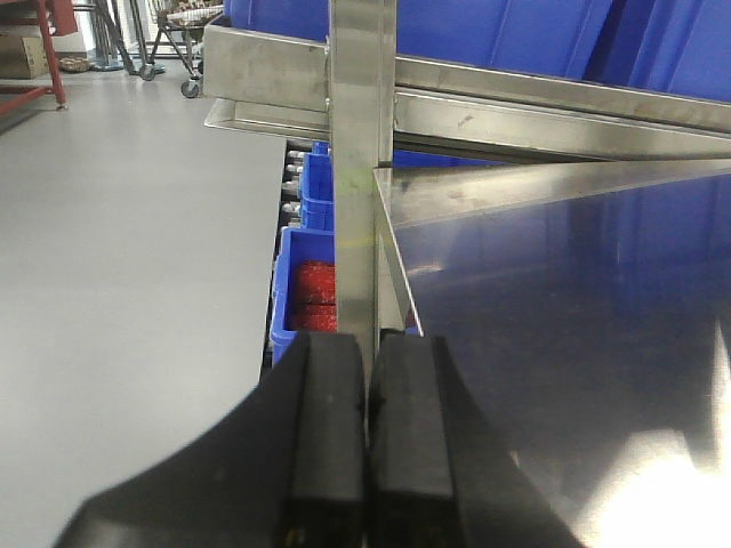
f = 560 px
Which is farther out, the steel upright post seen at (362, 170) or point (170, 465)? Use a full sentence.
Between the steel upright post seen at (362, 170) and point (170, 465), the greater distance from the camera belongs to the steel upright post seen at (362, 170).

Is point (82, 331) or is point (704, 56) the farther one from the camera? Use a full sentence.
Between point (82, 331) and point (704, 56), the object deeper in the scene is point (82, 331).

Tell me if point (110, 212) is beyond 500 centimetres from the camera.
no

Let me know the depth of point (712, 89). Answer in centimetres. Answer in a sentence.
The distance between the camera and point (712, 89) comes out to 65.3 centimetres.

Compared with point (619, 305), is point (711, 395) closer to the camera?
yes

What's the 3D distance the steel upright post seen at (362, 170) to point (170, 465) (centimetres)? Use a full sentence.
The straight-line distance between the steel upright post seen at (362, 170) and point (170, 465) is 51.9 centimetres.

